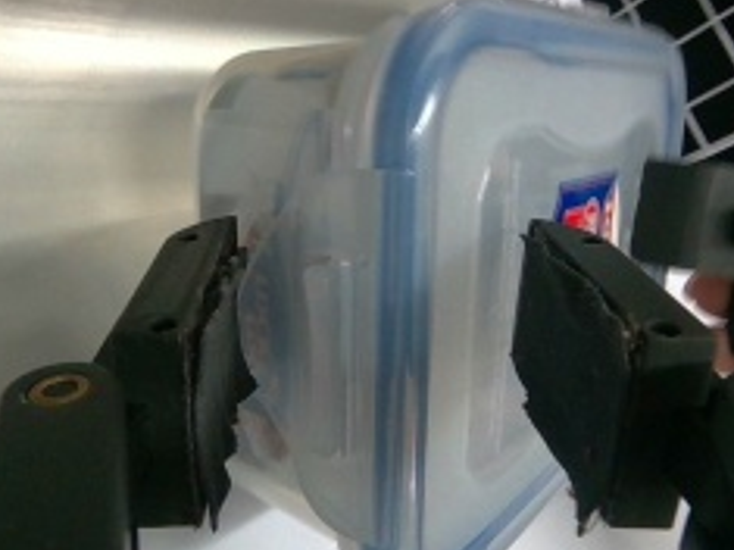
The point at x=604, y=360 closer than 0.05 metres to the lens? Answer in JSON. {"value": false}
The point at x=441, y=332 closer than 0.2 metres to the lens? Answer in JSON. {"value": true}
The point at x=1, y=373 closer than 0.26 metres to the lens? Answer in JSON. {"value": true}
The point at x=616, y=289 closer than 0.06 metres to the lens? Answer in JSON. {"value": false}
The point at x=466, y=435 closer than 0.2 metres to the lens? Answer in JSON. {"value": true}
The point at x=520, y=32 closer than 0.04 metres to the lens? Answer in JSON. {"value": false}
